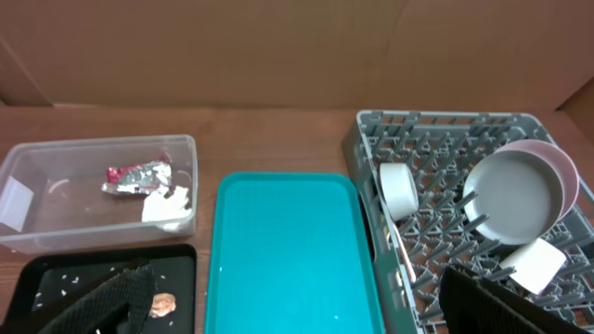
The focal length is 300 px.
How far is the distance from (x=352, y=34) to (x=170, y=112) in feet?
1.553

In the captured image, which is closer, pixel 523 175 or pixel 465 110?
pixel 523 175

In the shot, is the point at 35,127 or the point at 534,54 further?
the point at 534,54

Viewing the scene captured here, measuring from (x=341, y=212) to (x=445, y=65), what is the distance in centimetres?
46.6

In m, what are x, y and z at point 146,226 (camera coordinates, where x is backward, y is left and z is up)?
(-0.492, 0.249, -0.097)

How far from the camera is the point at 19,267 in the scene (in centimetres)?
51.2

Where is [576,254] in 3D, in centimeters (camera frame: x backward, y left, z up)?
(-65.2, -60.9, -19.0)

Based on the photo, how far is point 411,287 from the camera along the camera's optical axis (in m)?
0.567

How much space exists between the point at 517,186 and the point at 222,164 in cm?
61.7

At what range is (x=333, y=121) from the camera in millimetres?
811

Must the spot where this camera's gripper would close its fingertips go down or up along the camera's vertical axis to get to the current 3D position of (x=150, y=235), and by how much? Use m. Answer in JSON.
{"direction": "down", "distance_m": 0.084}

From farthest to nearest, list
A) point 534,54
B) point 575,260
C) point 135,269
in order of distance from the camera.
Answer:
point 534,54 > point 575,260 > point 135,269

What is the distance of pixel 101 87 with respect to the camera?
2.326ft

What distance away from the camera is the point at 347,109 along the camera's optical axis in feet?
2.770

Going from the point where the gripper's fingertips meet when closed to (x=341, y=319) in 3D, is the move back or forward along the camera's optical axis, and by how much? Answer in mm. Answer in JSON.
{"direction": "forward", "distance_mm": 435}

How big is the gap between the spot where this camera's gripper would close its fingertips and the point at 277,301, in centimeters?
48.6

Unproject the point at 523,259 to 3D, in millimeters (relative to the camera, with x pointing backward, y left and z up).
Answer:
(-548, -415, -168)

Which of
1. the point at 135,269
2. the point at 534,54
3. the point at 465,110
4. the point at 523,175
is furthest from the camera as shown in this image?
the point at 465,110

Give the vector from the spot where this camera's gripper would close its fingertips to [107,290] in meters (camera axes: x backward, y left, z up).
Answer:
(0.023, 0.045, 0.004)

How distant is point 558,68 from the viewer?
0.804 meters

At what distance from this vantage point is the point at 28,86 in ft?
2.270

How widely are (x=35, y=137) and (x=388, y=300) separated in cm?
81.1

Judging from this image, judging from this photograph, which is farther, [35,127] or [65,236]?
[35,127]

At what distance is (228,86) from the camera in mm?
741

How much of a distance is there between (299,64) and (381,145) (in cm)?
28.0

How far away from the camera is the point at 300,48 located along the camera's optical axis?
0.673 m

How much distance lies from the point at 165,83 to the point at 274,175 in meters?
0.345
